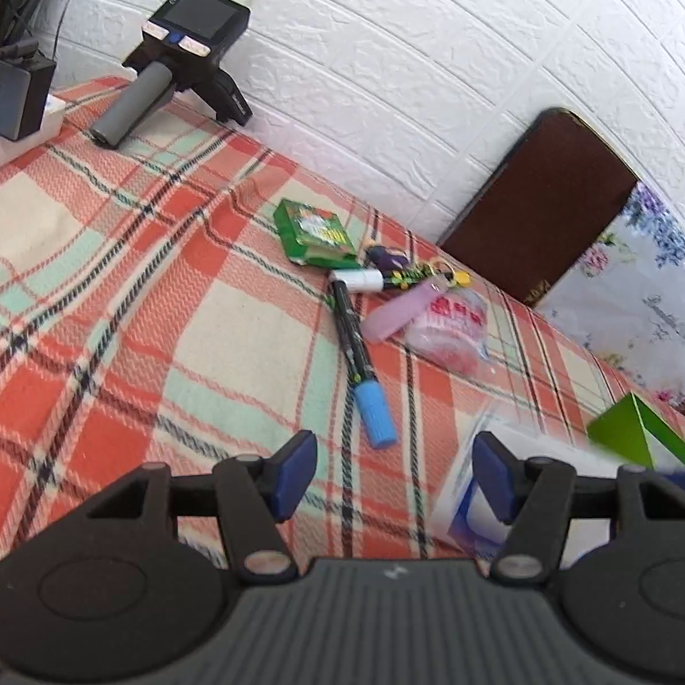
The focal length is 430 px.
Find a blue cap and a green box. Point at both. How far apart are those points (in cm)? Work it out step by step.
Blue cap: at (370, 396), depth ≈ 26.2 cm
Green box: at (631, 429), depth ≈ 37.8 cm
Gap across the image ≈ 26.2 cm
Depth gap = 37.8 - 26.2 = 11.6 cm
Total distance = sqrt(gap across the image^2 + depth gap^2) = sqrt(26.2^2 + 11.6^2) = 28.7 cm
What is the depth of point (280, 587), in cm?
5.6
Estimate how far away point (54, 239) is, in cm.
19.9
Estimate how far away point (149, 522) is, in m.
0.067
